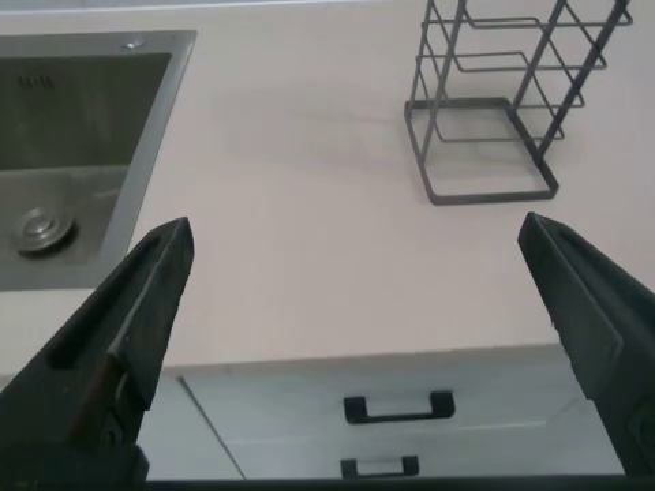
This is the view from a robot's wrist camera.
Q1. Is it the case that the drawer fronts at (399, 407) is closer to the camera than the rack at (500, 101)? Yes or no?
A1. yes

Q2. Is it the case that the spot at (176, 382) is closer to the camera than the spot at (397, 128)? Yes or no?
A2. yes

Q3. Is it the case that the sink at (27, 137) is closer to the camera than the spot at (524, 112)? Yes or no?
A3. no

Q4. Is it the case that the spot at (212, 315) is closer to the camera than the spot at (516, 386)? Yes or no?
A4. yes

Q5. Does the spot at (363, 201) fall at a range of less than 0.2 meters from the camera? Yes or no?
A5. no

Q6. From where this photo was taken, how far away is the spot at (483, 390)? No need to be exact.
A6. 0.41 meters

